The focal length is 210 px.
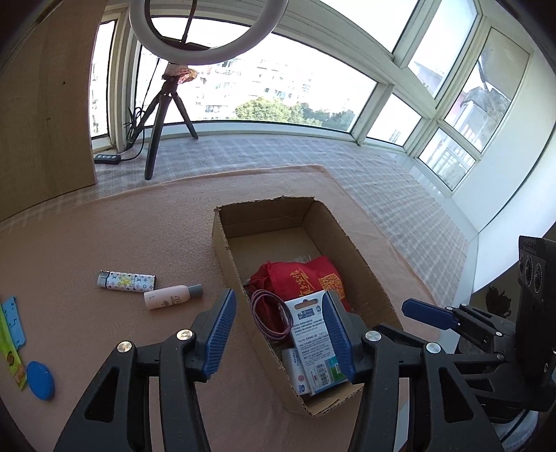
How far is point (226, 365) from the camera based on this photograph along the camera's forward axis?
0.666ft

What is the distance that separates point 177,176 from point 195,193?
0.214 ft

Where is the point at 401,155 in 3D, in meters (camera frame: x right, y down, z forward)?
(0.776, -0.520, 1.134)

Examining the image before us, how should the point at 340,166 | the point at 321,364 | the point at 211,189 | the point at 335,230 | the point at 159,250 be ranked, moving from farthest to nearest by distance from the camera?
1. the point at 340,166
2. the point at 211,189
3. the point at 335,230
4. the point at 159,250
5. the point at 321,364

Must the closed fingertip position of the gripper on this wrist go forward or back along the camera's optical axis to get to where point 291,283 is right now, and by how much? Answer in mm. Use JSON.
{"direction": "forward", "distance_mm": 112}

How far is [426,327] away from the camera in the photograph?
325 millimetres

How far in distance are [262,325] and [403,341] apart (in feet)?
0.392

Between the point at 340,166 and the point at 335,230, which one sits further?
the point at 340,166

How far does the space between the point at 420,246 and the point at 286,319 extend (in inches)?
19.27

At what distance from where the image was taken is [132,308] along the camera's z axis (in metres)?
0.201

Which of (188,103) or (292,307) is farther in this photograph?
(188,103)

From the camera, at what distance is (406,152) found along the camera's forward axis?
4.162 ft

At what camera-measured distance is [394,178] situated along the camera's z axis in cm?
76.3

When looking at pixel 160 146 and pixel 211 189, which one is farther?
pixel 160 146

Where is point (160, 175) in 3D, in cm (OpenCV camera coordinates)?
(-22.9, -11.9, 35.4)

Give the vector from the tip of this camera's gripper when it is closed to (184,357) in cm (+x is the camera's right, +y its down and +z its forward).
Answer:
(-3.5, 1.0, -6.5)

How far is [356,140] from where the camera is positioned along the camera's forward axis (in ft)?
2.828

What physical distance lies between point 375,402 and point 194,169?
443mm

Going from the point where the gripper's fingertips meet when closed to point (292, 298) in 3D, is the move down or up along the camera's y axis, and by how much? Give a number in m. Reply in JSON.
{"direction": "down", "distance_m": 0.034}

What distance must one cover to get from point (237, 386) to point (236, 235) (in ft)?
0.679

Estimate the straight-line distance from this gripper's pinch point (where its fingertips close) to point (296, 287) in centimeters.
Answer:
11.5

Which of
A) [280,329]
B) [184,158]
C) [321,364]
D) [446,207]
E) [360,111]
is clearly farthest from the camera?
[446,207]

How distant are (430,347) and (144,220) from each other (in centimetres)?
35.4

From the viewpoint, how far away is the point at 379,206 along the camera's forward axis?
1.794 ft

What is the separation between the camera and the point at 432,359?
55 mm

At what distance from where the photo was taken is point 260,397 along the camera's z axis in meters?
0.189

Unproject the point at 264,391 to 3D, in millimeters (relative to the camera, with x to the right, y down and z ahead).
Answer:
(-16, 173, 195)
